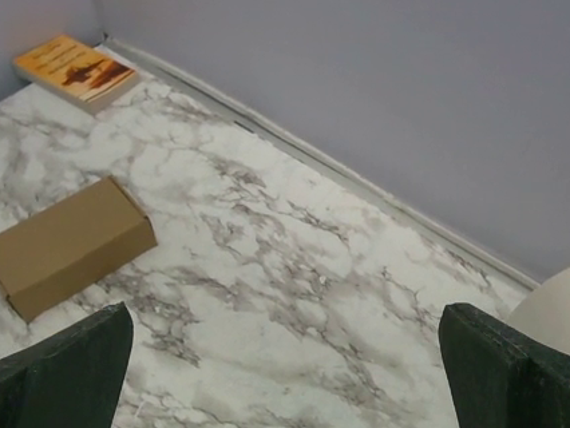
What distance is the spot at pixel [327, 59] from the camera at (centimeters)? Return JSON.
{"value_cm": 68.9}
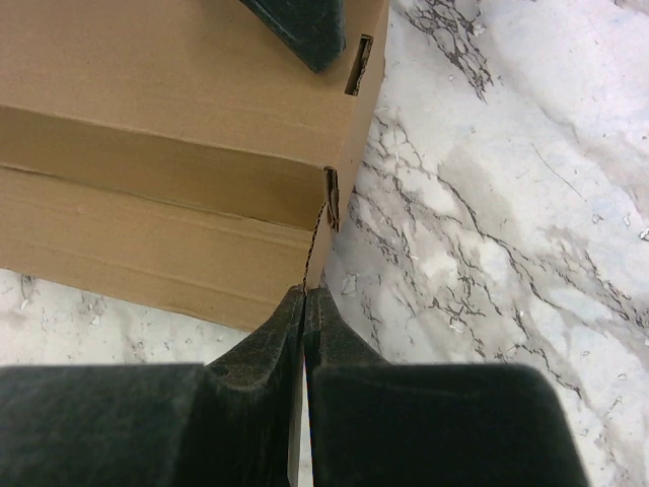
What distance is the spot at pixel [300, 57] from the camera at (centimeters)? Return JSON.
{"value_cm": 12.9}
